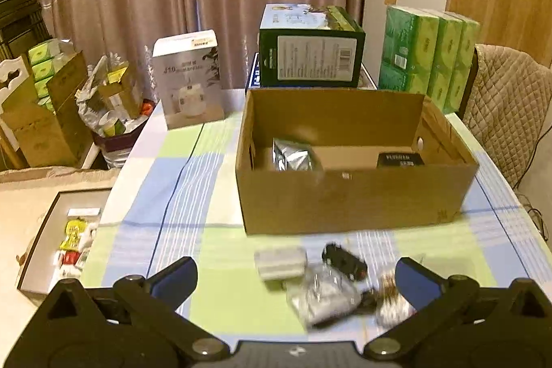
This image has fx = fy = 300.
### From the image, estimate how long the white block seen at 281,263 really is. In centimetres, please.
6.2

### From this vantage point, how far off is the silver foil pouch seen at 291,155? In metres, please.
0.504

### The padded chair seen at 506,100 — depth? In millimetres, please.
750

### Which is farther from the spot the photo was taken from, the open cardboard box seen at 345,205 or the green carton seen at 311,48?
green carton

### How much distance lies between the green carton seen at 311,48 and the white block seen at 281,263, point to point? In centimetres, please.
39.9

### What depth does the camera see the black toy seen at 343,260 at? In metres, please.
0.389

